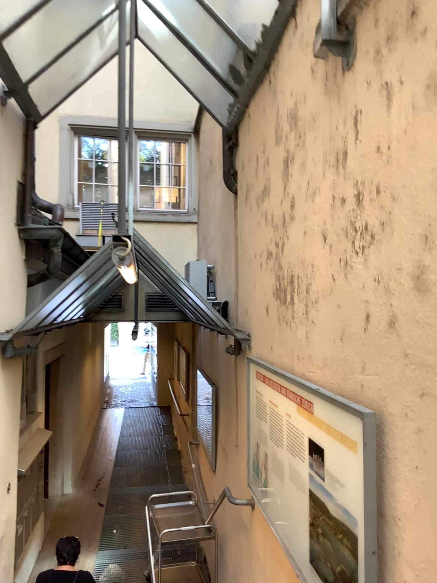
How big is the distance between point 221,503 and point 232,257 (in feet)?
7.45

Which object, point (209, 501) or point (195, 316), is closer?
point (195, 316)

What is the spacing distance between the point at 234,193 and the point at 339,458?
9.50 feet

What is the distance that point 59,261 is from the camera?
4047mm

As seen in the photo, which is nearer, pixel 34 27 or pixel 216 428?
pixel 34 27

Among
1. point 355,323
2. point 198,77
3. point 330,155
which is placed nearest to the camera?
point 355,323

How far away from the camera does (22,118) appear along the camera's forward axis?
3570 mm

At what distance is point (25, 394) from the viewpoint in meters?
3.98

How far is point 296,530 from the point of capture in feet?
7.41

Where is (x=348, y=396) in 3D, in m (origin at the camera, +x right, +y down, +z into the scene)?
(0.48, 0.40, 1.82)

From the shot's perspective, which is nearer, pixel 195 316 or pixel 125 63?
pixel 125 63

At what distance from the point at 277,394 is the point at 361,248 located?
1.12 meters

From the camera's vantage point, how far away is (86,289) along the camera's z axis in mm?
4559

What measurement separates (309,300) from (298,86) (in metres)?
1.06

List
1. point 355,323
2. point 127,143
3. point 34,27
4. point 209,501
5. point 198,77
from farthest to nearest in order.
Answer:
point 209,501 → point 198,77 → point 34,27 → point 355,323 → point 127,143

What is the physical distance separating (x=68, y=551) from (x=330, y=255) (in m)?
3.07

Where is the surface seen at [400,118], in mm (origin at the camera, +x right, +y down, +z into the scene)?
(540, -511, 1450)

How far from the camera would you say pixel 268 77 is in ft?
9.89

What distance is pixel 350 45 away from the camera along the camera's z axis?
1.79 metres

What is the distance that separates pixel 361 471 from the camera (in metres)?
1.59

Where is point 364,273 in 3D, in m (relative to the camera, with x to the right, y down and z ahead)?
(0.50, -0.06, 1.69)

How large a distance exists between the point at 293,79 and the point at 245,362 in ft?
6.06

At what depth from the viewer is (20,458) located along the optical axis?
151 inches
